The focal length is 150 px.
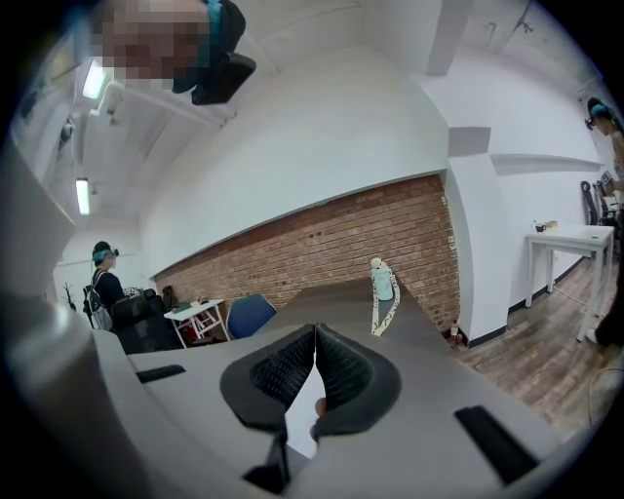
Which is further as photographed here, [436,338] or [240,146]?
[240,146]

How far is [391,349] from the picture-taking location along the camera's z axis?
0.393 meters

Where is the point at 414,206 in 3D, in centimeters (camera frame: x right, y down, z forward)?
(84.4, -37.7, 105.8)

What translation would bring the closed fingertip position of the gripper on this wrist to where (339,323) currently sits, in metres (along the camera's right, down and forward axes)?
(0.135, 0.288, 0.553)

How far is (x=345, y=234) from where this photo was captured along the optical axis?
1268 mm

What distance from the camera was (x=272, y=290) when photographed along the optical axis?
1.584 m

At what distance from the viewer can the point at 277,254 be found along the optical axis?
150.6 centimetres

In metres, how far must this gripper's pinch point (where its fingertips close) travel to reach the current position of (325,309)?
0.813

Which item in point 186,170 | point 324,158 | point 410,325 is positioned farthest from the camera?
point 186,170

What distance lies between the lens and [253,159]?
1.304 meters

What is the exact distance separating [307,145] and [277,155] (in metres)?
0.301

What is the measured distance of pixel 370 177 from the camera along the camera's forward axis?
3.316 feet

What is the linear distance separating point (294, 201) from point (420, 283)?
1303 mm

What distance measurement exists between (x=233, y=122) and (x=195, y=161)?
0.828m

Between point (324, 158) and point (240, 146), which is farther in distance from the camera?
point (240, 146)

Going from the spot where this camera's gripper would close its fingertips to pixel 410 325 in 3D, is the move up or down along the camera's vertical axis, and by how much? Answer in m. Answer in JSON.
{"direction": "down", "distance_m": 0.229}

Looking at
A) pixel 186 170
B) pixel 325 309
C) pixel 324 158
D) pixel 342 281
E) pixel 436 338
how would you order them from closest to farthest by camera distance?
pixel 436 338
pixel 325 309
pixel 324 158
pixel 342 281
pixel 186 170

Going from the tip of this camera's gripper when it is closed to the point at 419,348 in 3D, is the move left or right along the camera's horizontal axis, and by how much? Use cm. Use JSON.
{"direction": "right", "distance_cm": 33.5}

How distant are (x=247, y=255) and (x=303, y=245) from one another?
0.726 meters

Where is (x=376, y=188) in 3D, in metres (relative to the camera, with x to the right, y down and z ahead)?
(0.538, -0.531, 1.134)

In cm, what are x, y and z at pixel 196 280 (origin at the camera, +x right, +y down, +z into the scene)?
(-195.3, 48.0, 208.9)

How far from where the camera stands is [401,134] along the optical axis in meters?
0.878

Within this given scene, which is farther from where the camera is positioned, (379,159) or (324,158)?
(324,158)

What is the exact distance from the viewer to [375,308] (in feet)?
2.263

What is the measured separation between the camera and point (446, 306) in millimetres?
1049

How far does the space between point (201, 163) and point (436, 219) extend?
279.9 centimetres

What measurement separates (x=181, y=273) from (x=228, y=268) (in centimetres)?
148.0
